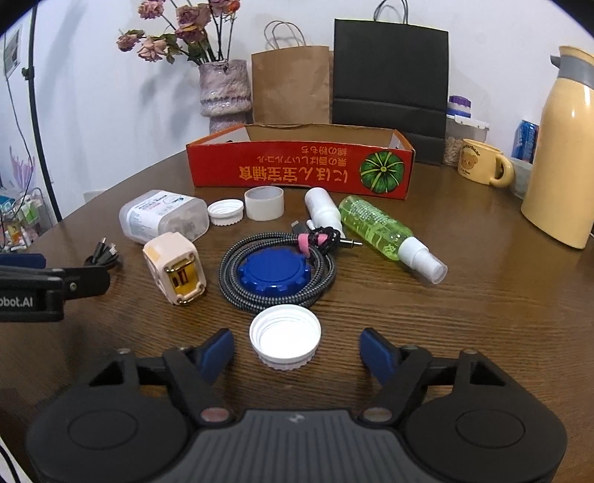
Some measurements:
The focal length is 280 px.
Q: From the camera's viewpoint, should the round blue lid located at (271,272) be moved right or left to close the sideways gap to the small white bottle located at (159,212)?
a. left b. right
A: a.
Q: A speaker who always confuses left and right asks for 'the right one' of the round blue lid located at (271,272) and the yellow bear mug located at (481,161) in this picture. Which do they actually want, the round blue lid located at (271,272) or the yellow bear mug located at (481,161)?
a. the yellow bear mug b. the round blue lid
A: b.
Q: Would a depth camera at this viewpoint give the small white bottle located at (159,212) a greater depth reading than the yellow bear mug located at (481,161)?
a. no b. yes
A: a.
Q: To reach the yellow bear mug located at (481,161) from the image centre, should the gripper move away from or towards the image's left edge?
a. towards b. away from
A: b.
